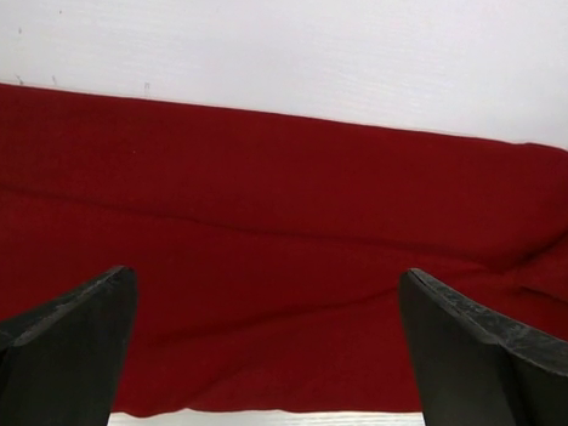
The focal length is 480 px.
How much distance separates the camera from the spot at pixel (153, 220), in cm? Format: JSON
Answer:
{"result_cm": 31.3}
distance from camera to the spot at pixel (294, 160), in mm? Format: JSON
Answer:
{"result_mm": 339}
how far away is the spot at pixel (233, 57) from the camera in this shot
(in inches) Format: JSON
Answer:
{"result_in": 13.2}
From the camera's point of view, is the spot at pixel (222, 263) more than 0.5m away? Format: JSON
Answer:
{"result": false}
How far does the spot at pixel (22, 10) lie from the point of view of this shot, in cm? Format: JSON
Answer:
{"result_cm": 30.2}
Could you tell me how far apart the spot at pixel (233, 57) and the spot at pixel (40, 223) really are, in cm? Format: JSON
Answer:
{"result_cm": 16.9}
